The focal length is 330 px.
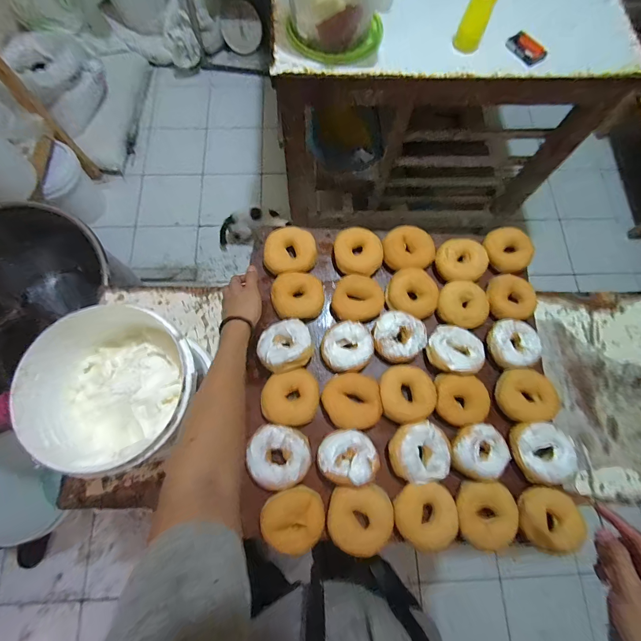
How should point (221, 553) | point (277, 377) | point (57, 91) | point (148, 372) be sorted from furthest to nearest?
point (57, 91)
point (277, 377)
point (148, 372)
point (221, 553)

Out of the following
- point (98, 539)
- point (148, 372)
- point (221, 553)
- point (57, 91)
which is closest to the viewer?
point (221, 553)

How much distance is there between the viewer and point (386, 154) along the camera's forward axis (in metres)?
1.258

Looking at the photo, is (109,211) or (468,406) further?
(109,211)

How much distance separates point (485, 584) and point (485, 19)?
1.853m

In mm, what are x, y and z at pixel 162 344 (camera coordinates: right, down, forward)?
(-251, 37, 517)

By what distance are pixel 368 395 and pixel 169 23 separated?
2.488 metres

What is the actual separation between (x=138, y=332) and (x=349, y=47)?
874mm

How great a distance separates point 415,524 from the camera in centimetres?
52.8

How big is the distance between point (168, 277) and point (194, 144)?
850 millimetres

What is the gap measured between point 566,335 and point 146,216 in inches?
72.96

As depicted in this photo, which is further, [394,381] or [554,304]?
[554,304]

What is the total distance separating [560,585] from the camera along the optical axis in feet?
4.063

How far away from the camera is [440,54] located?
146.5 centimetres

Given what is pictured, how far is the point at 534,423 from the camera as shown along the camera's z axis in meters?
0.570

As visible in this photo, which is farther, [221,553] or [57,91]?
[57,91]

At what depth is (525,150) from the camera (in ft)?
4.137

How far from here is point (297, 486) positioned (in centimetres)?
52.7

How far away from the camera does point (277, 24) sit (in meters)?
0.863

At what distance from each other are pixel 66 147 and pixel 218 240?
2.555 ft

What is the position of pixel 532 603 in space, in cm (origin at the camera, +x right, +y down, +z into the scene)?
(80.5, 107.6, 123.7)

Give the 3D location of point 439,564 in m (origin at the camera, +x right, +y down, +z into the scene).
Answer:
(0.477, 0.975, 1.303)

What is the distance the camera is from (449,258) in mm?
648
